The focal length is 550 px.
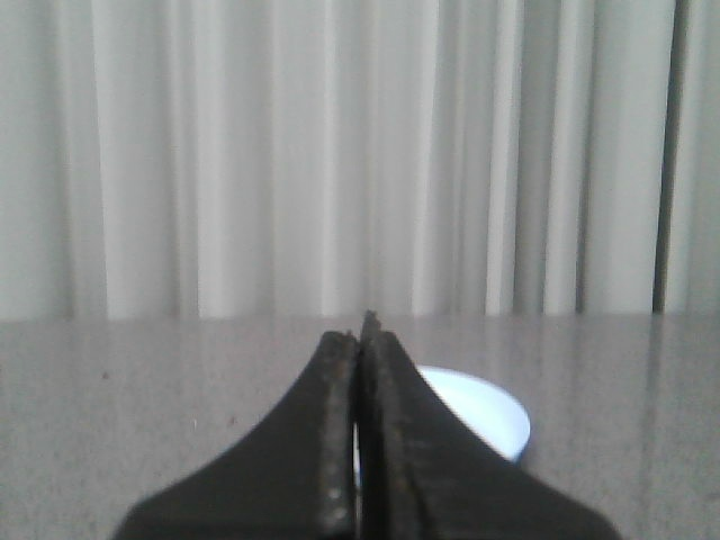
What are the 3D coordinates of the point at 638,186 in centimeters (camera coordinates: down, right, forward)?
(-8.4, 39.8, 79.7)

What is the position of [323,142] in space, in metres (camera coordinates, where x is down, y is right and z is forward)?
(-0.142, -0.052, 0.764)

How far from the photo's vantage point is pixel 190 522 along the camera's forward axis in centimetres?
5.4

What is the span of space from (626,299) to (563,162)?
227 mm

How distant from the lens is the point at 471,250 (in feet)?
2.662

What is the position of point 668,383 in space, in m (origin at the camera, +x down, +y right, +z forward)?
(0.137, 0.305, 0.552)

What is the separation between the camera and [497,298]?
0.807m

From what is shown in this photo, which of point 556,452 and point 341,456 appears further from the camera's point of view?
point 556,452

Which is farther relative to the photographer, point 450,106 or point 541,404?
point 450,106

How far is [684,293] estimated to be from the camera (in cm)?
81.6

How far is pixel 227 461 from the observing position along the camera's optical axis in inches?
2.73

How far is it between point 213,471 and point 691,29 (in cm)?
89.1

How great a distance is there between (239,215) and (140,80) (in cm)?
21.9

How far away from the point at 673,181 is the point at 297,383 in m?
0.847

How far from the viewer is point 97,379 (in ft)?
1.838

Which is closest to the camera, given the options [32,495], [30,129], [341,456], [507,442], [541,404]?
[341,456]

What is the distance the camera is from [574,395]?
0.523 m

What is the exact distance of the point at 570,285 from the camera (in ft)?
2.686

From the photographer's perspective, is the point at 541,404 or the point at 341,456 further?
the point at 541,404

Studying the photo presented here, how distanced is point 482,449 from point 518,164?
757 mm

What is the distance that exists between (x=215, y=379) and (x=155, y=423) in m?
0.096

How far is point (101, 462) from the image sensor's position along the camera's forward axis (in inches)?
15.94

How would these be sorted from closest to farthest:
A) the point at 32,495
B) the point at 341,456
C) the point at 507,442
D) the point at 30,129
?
the point at 341,456 < the point at 32,495 < the point at 507,442 < the point at 30,129
